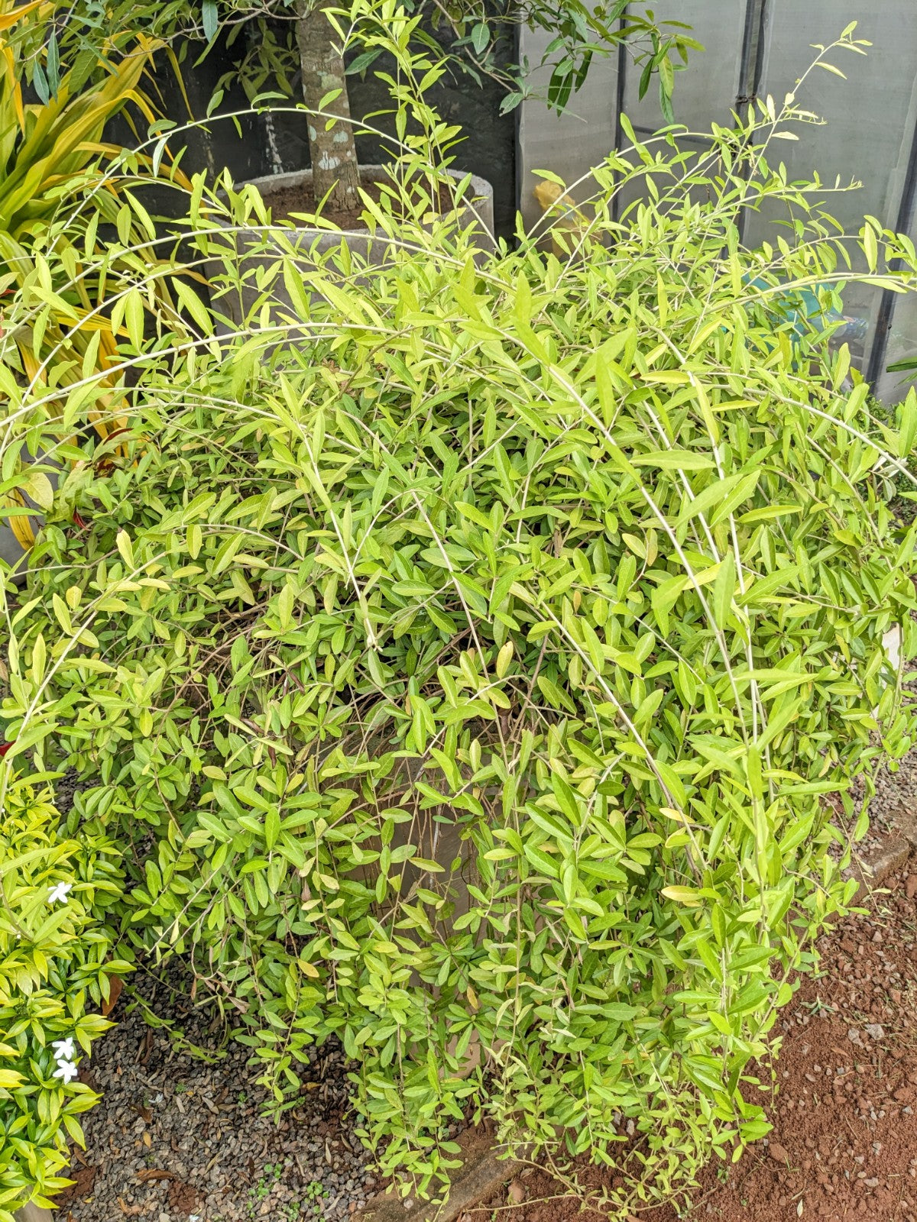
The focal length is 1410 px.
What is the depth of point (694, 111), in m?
2.935
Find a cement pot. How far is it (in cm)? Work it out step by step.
Location: (325, 238)
Opposite edges: (208, 270), (492, 189)
Size in the image = sqrt((492 - 208)^2 + (270 - 189)^2) = 295 px
Actual size: about 48.0 cm
Distance from the camera = focal length * actual size / size in the image = 1410 * 48.0 / 295 = 229.4 cm
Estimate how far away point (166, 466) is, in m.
1.542
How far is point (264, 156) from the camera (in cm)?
301.7
